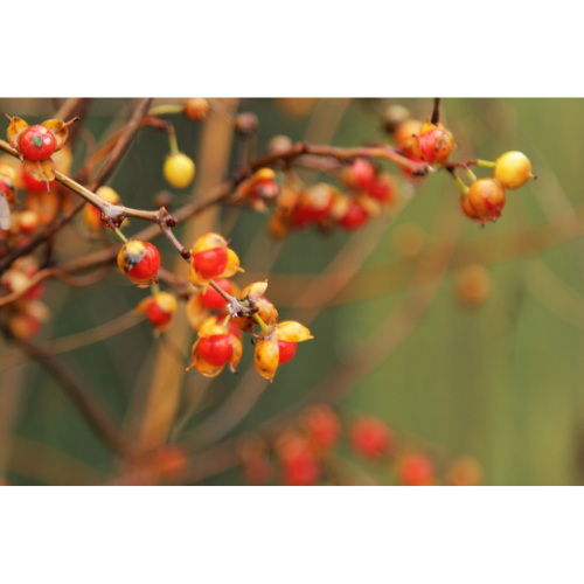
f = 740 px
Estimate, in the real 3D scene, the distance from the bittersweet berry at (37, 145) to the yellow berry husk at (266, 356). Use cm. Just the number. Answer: 5.7
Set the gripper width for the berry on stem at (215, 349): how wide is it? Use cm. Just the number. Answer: 1.0
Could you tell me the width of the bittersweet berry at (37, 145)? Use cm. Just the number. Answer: 1.2
